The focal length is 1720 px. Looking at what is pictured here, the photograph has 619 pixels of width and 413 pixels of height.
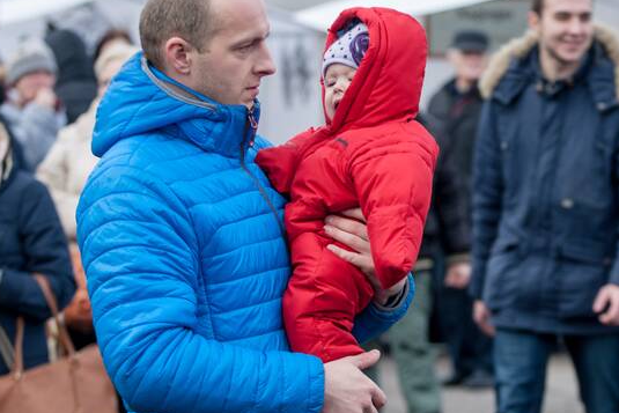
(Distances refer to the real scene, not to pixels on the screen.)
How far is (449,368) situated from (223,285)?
8532 millimetres

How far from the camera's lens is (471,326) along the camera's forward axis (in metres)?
11.1

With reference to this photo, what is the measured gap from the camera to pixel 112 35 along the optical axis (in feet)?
30.5

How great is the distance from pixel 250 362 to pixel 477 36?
7.92 meters

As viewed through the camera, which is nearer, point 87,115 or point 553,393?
point 87,115

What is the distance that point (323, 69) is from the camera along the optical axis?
380cm

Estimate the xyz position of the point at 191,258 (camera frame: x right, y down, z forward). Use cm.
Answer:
(-22, 10, 321)

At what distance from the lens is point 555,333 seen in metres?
5.97

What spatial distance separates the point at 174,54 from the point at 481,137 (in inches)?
123

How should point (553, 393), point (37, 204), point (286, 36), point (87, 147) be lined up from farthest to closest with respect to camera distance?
point (286, 36) → point (553, 393) → point (87, 147) → point (37, 204)

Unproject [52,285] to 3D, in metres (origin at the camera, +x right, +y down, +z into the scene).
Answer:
(-0.84, 0.26, 5.69)

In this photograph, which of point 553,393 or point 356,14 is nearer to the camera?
point 356,14

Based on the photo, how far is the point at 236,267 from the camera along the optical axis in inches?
130

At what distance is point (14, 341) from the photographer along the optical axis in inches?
226

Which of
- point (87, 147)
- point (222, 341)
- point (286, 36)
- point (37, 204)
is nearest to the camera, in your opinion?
point (222, 341)

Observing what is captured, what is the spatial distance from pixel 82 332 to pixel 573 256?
210 centimetres

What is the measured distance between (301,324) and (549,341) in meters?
2.85

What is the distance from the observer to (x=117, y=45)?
861cm

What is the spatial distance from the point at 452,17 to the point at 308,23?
1.18 m

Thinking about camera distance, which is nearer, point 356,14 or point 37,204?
point 356,14

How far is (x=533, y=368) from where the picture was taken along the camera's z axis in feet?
19.7

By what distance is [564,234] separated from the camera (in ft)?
19.7

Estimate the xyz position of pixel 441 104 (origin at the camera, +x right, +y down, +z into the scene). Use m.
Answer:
(0.83, -0.64, 10.87)
